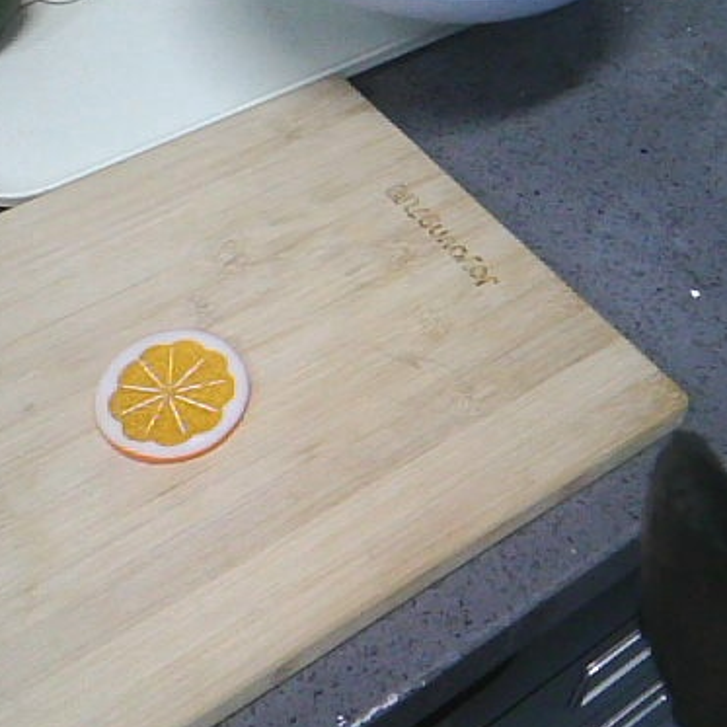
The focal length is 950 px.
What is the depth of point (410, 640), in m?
0.305
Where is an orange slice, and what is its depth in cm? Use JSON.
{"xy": [176, 390], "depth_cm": 35.4}
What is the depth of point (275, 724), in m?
0.290
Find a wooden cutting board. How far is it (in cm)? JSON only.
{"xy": [439, 390], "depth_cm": 35.4}
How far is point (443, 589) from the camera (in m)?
0.315
